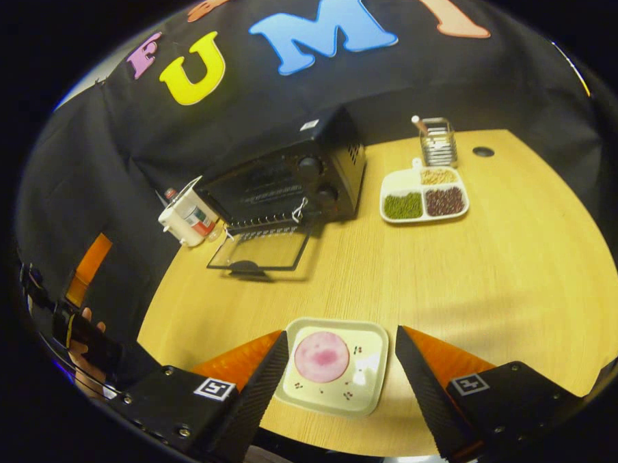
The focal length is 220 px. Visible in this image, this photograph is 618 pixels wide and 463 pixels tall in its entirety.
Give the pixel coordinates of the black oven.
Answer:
[288,179]

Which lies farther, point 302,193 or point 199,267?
point 199,267

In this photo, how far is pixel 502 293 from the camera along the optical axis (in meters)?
0.18

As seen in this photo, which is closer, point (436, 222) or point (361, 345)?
point (361, 345)

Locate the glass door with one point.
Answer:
(261,250)

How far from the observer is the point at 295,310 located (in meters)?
0.32

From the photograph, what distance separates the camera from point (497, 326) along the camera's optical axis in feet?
0.51

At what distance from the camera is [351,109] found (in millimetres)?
490

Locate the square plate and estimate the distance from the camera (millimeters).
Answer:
(370, 390), 176 millimeters

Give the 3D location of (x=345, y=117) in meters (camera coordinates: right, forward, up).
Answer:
(0.073, 0.426, 0.295)

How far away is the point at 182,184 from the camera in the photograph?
2.947ft

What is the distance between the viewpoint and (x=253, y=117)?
0.59 meters

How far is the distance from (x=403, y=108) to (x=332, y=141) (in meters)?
0.29

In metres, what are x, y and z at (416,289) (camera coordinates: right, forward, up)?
(0.139, 0.250, -0.086)

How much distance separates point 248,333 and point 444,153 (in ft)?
1.77

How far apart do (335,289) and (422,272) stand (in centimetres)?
13.2

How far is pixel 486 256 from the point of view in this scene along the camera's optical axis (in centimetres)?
22.3

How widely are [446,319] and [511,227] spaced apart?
195 mm

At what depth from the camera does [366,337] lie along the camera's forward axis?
233 millimetres

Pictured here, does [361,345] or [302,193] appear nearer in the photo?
[361,345]
